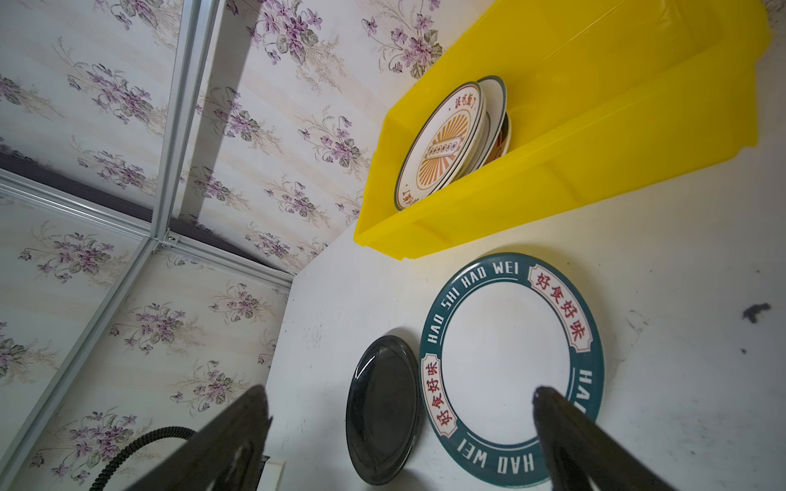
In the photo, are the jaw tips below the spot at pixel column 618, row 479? No.
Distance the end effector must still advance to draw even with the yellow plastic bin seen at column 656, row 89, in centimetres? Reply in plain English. The along-axis distance from the fingertips to the yellow plastic bin works out to 10.1 cm.
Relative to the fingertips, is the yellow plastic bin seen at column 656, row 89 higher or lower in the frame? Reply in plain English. In the frame, the yellow plastic bin seen at column 656, row 89 appears higher than the fingertips.
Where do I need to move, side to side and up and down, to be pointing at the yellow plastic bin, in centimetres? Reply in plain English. To face the yellow plastic bin head-on, the hand should translate 13.9 cm right and 9.0 cm up.
